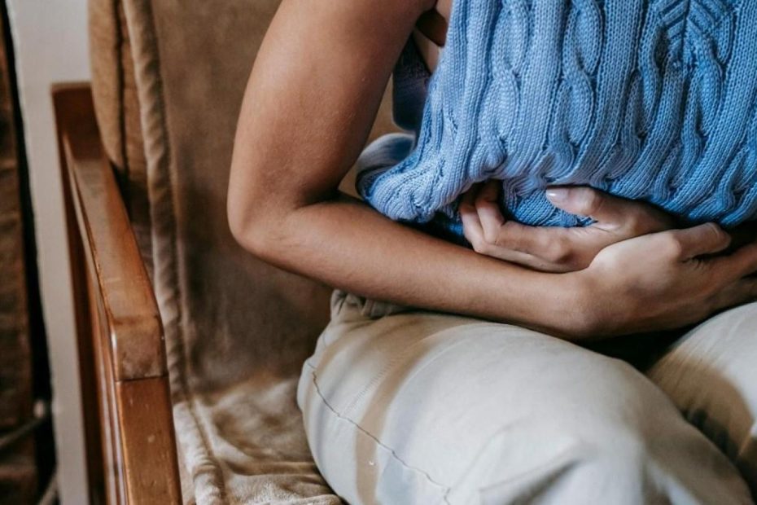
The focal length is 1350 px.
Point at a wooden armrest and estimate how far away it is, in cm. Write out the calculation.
Pixel: (109, 241)
Endpoints: (65, 87), (148, 375)
Span in pixels = sqrt((148 - 65)^2 + (375 - 87)^2) = 300 px
Actual span: about 27.0 cm
Depth = focal length * actual span / span in pixels = 1350 * 27.0 / 300 = 121.5 cm
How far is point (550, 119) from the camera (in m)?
1.104
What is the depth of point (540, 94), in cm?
109.9
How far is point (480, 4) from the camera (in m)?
1.097
